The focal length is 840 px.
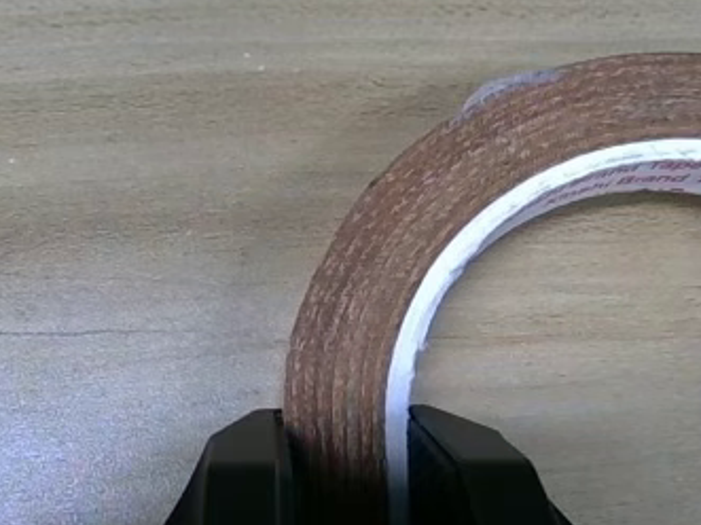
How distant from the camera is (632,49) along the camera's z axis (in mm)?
134

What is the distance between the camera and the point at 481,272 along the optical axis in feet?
0.380

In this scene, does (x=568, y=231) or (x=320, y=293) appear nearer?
(x=320, y=293)

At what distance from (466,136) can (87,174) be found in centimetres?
5.0

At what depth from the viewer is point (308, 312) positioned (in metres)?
0.096

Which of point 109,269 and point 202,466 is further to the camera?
point 109,269

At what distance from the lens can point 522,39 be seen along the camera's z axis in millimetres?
131

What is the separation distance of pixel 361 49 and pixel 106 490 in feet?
0.236

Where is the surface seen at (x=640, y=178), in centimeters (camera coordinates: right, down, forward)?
(3.5, -1.0, 10.8)

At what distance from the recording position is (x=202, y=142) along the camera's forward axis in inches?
4.59

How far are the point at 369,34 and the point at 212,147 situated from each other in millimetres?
29

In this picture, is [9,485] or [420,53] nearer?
[9,485]

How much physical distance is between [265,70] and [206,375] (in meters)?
0.045

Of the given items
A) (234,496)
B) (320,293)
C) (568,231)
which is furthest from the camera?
(568,231)

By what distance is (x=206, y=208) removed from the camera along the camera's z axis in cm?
11.4

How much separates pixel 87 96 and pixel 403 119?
4.5cm

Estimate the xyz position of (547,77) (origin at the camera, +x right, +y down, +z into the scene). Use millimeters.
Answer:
(24, -22, 108)

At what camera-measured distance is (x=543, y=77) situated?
108 millimetres

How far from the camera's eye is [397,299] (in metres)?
0.097

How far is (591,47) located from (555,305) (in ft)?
0.138

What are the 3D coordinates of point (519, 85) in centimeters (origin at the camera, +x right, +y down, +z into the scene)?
(2.0, -2.1, 10.7)

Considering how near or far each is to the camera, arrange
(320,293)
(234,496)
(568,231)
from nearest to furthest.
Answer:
1. (234,496)
2. (320,293)
3. (568,231)

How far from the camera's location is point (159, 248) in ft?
0.364
